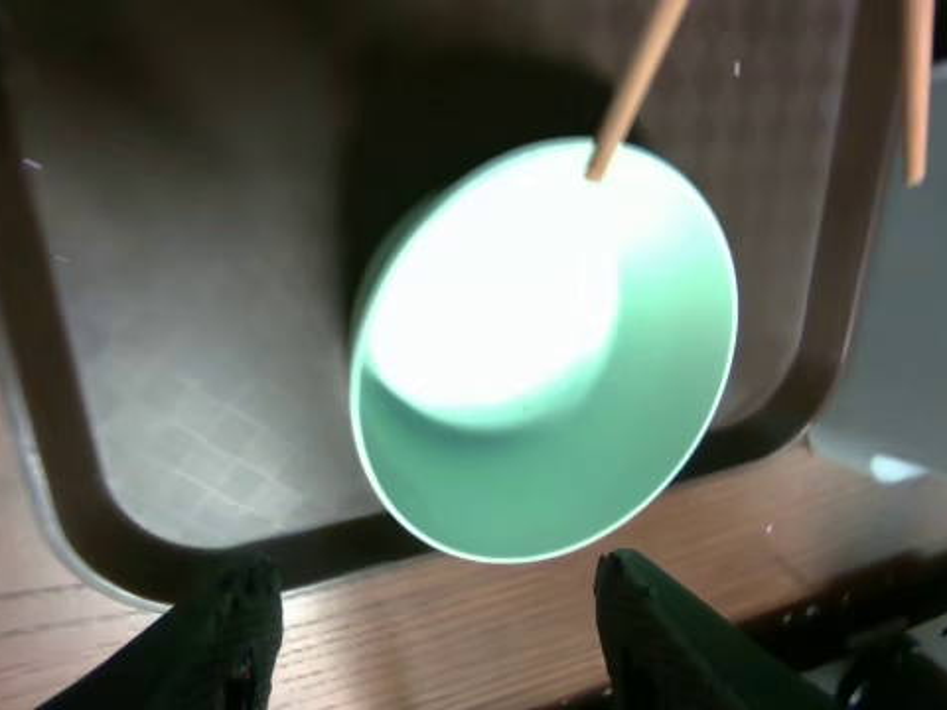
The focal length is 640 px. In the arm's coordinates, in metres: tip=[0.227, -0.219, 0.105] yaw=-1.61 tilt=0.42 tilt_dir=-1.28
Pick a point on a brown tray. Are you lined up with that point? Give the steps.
Brown tray: pixel (194, 144)
Spot straight below the gripper: (285, 358)
Gap right in the picture ≈ -0.019 m
Gap up in the picture ≈ 0.061 m
Picture right, in the arm's axes = (cos(yaw), sin(yaw)) = (cos(-1.61), sin(-1.61)) = (-0.039, -0.999)
Picture up, in the arm's axes = (-sin(yaw), cos(yaw)) = (0.999, -0.039)
Move = gap right × picture right + gap up × picture up = -0.019 × (-0.039, -0.999) + 0.061 × (0.999, -0.039) = (0.062, 0.017) m
Target = tip + move = (0.227, -0.219) + (0.062, 0.017) = (0.289, -0.202) m
Distance to move = √(0.062² + 0.017²) = 0.064 m
Lined up (within 0.02 m)? 0.064 ≥ 0.02, so no
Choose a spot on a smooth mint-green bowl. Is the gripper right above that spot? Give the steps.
Smooth mint-green bowl: pixel (521, 456)
Spot straight below the gripper: (285, 358)
Gap right in the picture ≈ 0.076 m
Gap up in the picture ≈ -0.041 m
Picture right, in the arm's axes = (cos(yaw), sin(yaw)) = (cos(-1.61), sin(-1.61)) = (-0.039, -0.999)
Picture up, in the arm's axes = (-sin(yaw), cos(yaw)) = (0.999, -0.039)
Move = gap right × picture right + gap up × picture up = 0.076 × (-0.039, -0.999) + (-0.041) × (0.999, -0.039) = (-0.044, -0.074) m
Target = tip + move = (0.227, -0.219) + (-0.044, -0.074) = (0.183, -0.293) m
Distance to move = √((-0.044)² + (-0.074)²) = 0.086 m
Lined up (within 0.02 m)? 0.086 ≥ 0.02, so no
